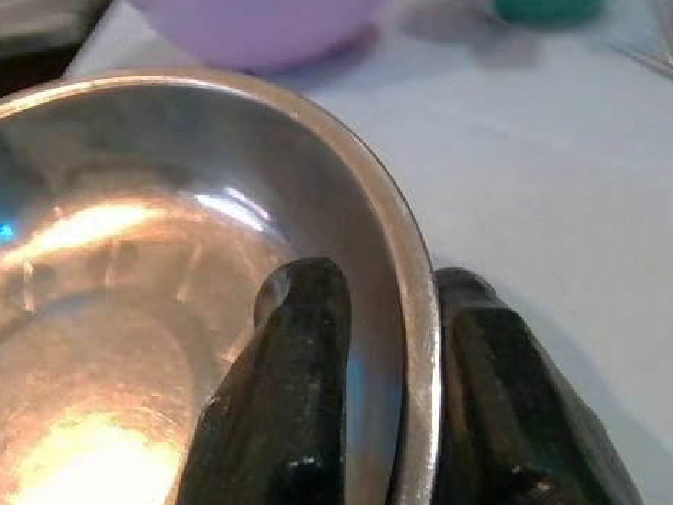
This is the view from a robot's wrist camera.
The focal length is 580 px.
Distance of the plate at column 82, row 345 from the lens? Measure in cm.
14.2 cm
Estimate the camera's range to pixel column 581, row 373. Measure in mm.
125 mm
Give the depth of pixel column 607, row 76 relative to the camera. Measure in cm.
21.0 cm
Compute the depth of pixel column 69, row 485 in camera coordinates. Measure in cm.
11.9 cm
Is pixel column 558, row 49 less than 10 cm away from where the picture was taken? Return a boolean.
False
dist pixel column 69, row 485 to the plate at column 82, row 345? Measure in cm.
3.5 cm
